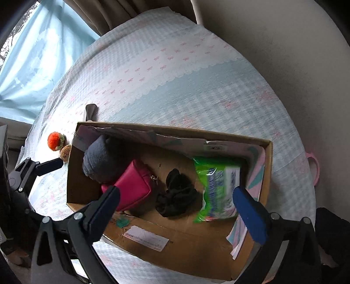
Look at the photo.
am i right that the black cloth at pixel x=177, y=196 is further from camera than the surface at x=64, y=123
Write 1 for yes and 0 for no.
0
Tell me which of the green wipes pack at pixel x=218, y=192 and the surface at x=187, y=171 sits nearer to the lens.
The green wipes pack at pixel x=218, y=192
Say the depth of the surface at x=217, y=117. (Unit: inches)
9.1 inches
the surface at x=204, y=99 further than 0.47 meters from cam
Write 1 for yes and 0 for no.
0
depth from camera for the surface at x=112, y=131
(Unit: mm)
197 millimeters
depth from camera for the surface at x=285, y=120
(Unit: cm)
19.3 centimeters
